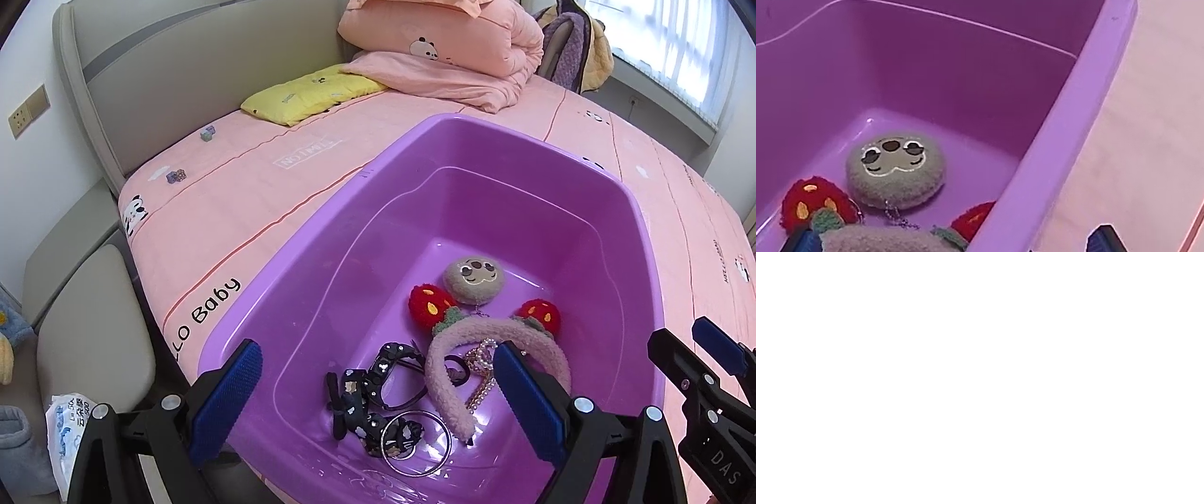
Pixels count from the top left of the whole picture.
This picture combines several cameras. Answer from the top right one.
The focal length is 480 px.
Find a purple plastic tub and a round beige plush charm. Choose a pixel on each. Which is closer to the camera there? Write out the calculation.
Purple plastic tub: at (1079, 84), depth: about 19.0 cm
Round beige plush charm: at (898, 172), depth: about 35.4 cm
Comparison: 19.0 < 35.4
Closer: purple plastic tub
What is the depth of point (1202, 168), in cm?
37.6
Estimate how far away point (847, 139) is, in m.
0.433
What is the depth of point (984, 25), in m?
0.332
